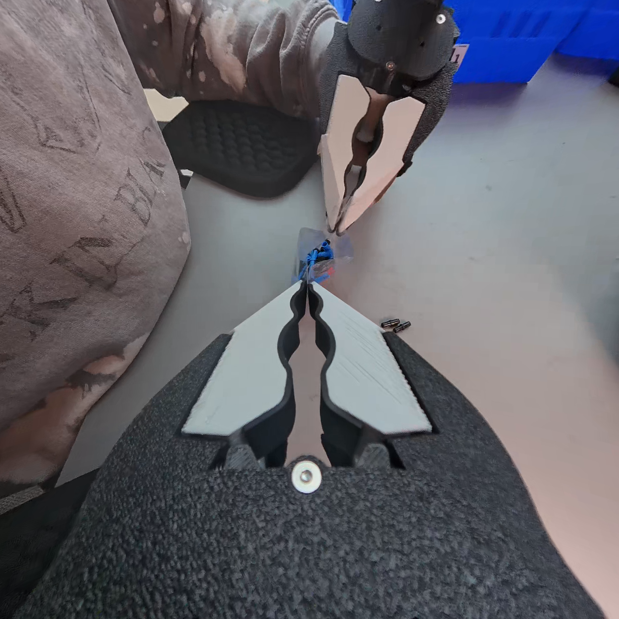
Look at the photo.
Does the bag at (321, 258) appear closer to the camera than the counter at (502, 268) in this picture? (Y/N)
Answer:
Y
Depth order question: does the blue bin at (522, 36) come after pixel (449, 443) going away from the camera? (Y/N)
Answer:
Y
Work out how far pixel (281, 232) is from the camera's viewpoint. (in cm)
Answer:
27.7 cm
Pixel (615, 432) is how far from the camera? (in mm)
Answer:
204 mm
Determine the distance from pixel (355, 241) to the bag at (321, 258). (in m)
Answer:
0.096 m
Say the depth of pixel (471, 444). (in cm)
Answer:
6.2 cm
